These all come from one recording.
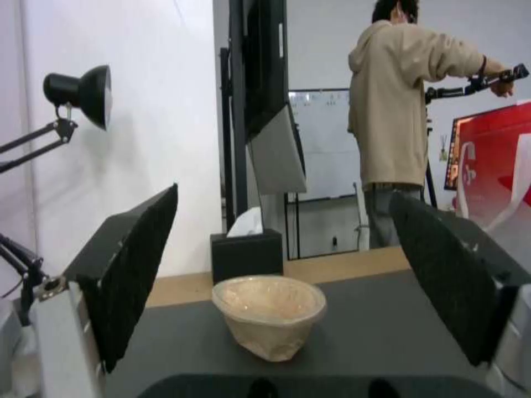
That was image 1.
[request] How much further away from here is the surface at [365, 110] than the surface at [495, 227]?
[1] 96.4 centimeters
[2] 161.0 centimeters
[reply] 1
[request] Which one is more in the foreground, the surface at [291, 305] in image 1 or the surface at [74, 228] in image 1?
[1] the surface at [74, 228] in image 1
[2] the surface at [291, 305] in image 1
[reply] 2
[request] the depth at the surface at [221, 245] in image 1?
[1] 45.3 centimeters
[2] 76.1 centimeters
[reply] 2
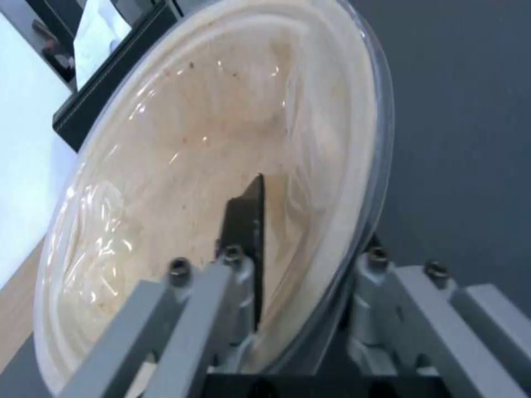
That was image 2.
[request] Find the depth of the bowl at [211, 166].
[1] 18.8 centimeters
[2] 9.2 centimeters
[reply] 1
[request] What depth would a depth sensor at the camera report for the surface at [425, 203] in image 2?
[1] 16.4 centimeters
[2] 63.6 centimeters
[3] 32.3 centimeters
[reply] 1
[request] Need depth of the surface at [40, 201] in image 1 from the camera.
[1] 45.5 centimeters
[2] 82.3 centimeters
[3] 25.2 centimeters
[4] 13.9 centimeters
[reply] 2
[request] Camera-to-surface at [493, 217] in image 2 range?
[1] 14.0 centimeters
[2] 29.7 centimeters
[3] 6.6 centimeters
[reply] 1
